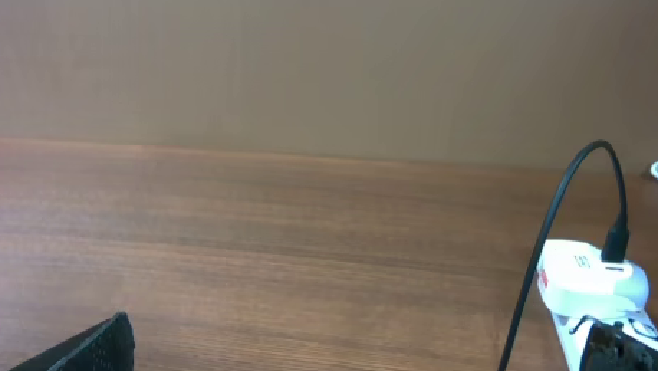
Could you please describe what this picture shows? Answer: A mostly bare brown wood-grain surface stands against a plain beige background, with a white device with a black cable plugged into it at the right and dark gripper fingertips at the bottom edge.
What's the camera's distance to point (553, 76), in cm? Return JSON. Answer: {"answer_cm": 55.5}
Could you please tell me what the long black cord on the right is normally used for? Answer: Carrying power or data
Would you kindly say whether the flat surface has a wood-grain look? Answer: Yes, it has a brown wood-grain look.
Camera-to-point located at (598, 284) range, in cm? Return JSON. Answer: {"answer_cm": 31.3}
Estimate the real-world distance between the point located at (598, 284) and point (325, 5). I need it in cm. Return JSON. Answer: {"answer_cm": 42.7}
